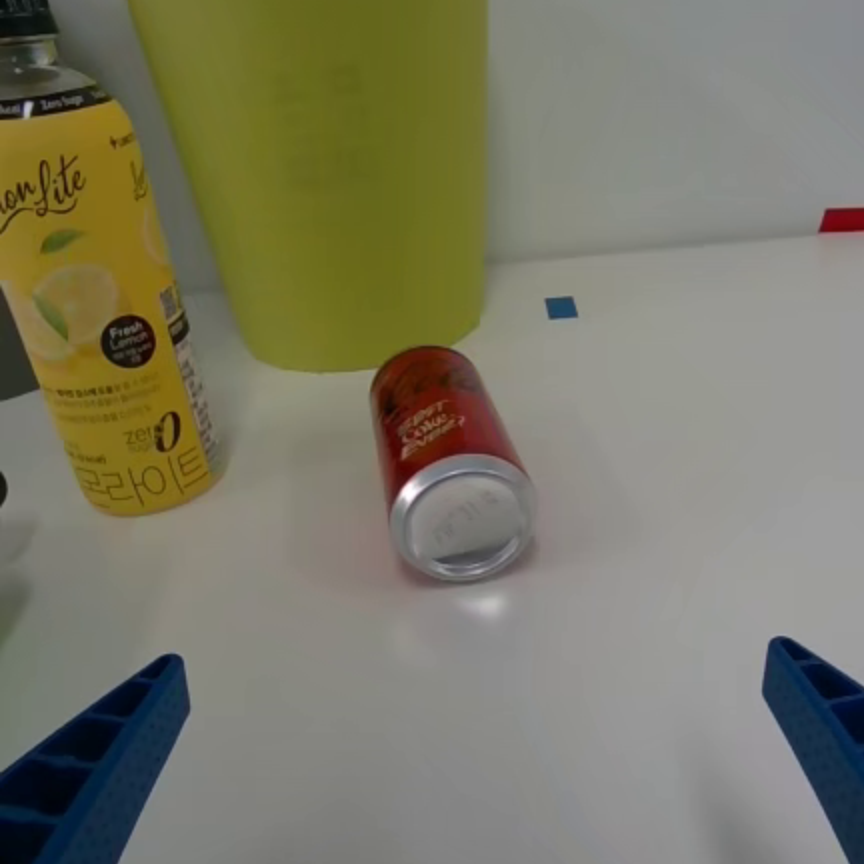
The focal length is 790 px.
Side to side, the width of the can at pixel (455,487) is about 4.8 cm.
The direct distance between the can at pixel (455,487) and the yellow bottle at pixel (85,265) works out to 16.0 cm.
